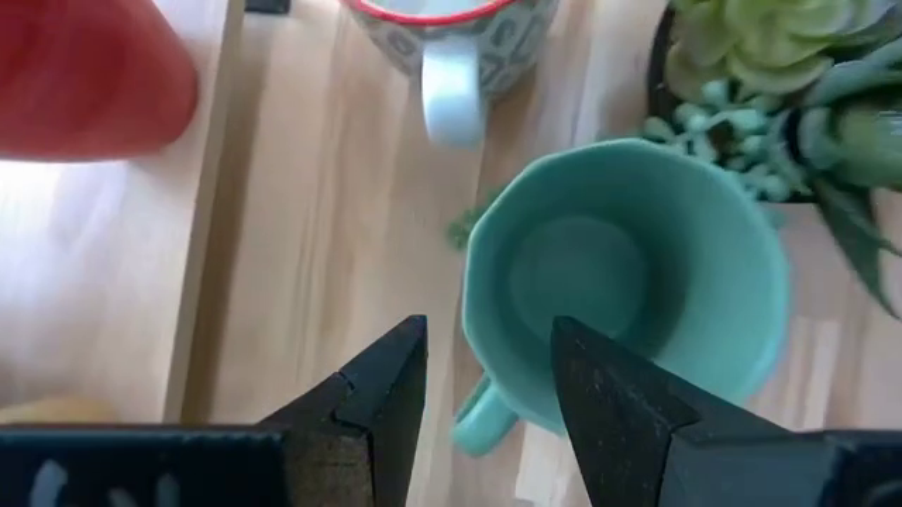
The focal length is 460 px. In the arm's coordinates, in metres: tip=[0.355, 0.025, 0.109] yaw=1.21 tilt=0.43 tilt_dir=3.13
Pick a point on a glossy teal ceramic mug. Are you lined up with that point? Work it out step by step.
Glossy teal ceramic mug: at (629, 282)
Where the gripper would land: (504, 324)
Gap right in the picture ≈ 0.056 m
Gap up in the picture ≈ 0.014 m
Picture right, in the arm's axes = (cos(yaw), sin(yaw)) = (cos(1.21), sin(1.21)) = (0.353, 0.936)
Picture up, in the arm's axes = (-sin(yaw), cos(yaw)) = (-0.936, 0.353)
Move = gap right × picture right + gap up × picture up = 0.056 × (0.353, 0.936) + 0.014 × (-0.936, 0.353) = (0.007, 0.057) m
Goal = tip + move = (0.355, 0.025) + (0.007, 0.057) = (0.362, 0.082) m
Distance to move = √(0.007² + 0.057²) = 0.057 m
Lined up (within 0.02 m)? 0.057 ≥ 0.02, so no
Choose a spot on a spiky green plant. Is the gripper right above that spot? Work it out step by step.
Spiky green plant: at (789, 71)
Where the gripper would land: (504, 324)
Gap right in the picture ≈ 0.089 m
Gap up in the picture ≈ 0.078 m
Picture right, in the arm's axes = (cos(yaw), sin(yaw)) = (cos(1.21), sin(1.21)) = (0.353, 0.936)
Picture up, in the arm's axes = (-sin(yaw), cos(yaw)) = (-0.936, 0.353)
Move = gap right × picture right + gap up × picture up = 0.089 × (0.353, 0.936) + 0.078 × (-0.936, 0.353) = (-0.042, 0.111) m
Goal = tip + move = (0.355, 0.025) + (-0.042, 0.111) = (0.313, 0.136) m
Distance to move = √((-0.042)² + 0.111²) = 0.119 m
Lined up (within 0.02 m)? 0.119 ≥ 0.02, so no
